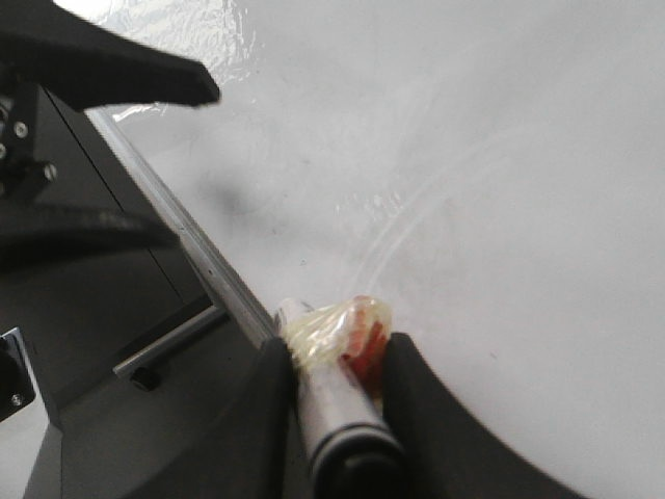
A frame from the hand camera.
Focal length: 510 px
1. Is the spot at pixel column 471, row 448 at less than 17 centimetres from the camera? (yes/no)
Yes.
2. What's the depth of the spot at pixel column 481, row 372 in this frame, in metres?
The camera is 0.199 metres from the spot at pixel column 481, row 372.
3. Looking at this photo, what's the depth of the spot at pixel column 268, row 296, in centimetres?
28.9 centimetres from the camera.
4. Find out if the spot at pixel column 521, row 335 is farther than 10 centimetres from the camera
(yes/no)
Yes.
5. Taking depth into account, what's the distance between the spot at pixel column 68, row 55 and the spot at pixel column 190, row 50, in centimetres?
Straight line: 25.0 centimetres.
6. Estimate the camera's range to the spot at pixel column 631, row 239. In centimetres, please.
Maybe 17.3 centimetres.
